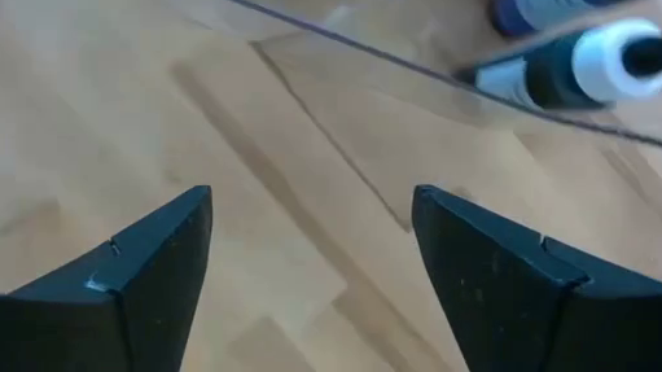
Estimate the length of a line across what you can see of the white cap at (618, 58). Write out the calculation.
Real span ~ 2.7 cm
Edges: (611, 24), (626, 97)
Span in the image = sqrt((626 - 611)**2 + (97 - 24)**2) = 75 px
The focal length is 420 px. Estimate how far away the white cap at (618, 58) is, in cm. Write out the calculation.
Depth = focal length * real span / span in the image = 420 * 2.7 / 75 = 15.1 cm
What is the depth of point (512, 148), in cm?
24.6
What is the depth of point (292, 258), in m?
0.231
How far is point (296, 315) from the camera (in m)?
0.231
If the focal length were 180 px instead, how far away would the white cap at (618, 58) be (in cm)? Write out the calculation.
Depth = focal length * real span / span in the image = 180 * 2.7 / 75 = 6.5 cm
